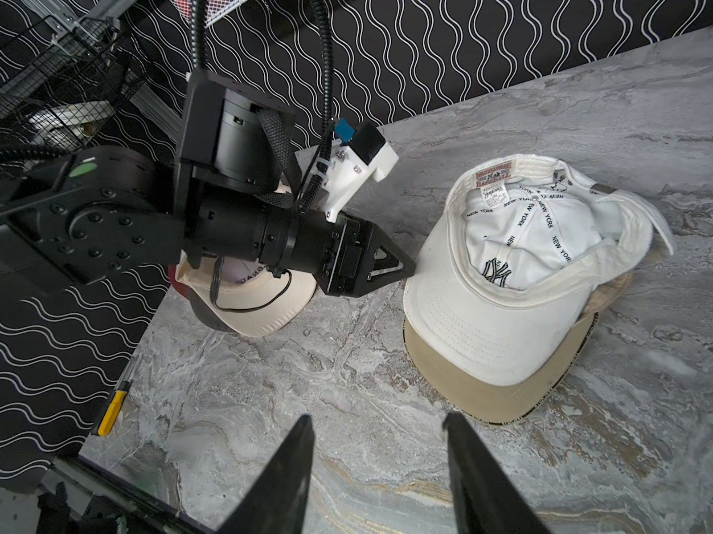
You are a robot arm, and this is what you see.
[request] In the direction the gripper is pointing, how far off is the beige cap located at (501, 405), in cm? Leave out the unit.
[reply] 14.1
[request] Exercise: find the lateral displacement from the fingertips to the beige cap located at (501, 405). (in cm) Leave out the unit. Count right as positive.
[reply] 11.4
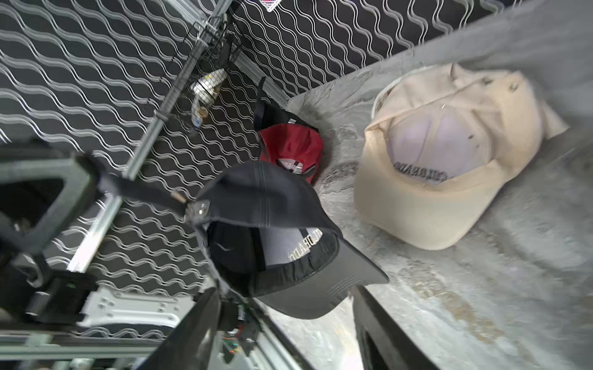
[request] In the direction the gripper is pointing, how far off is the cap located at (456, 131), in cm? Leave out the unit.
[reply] 26.8
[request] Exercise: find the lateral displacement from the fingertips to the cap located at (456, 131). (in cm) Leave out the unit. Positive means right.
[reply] 26.7
